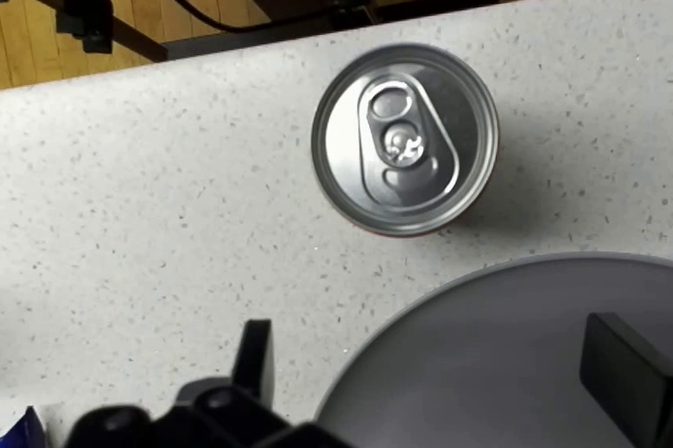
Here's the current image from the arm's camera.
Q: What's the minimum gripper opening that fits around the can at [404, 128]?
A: 0.053 meters.
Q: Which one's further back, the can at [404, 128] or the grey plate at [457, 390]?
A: The grey plate.
